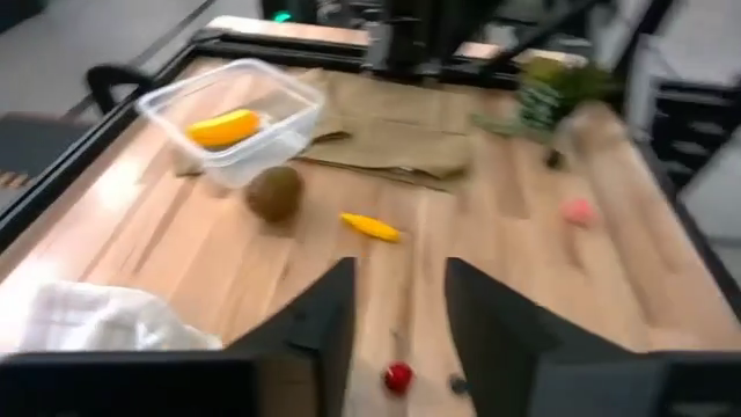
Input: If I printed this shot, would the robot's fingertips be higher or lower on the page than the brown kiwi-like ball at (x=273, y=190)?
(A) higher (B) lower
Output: (B) lower
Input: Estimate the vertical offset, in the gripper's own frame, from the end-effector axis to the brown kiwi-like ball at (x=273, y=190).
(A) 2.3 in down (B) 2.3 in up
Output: (A) 2.3 in down
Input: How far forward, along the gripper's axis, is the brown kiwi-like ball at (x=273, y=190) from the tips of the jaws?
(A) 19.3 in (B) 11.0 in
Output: (B) 11.0 in
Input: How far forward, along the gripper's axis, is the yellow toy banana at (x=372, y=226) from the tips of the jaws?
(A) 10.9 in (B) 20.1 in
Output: (A) 10.9 in
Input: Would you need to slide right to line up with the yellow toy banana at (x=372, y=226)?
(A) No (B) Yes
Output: (A) No
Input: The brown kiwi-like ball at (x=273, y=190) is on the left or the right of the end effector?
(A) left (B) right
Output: (A) left
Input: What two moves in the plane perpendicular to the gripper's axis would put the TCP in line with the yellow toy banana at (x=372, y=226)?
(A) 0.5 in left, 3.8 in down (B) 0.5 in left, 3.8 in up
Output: (A) 0.5 in left, 3.8 in down
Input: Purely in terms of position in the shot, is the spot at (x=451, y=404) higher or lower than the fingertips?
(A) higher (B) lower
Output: (B) lower
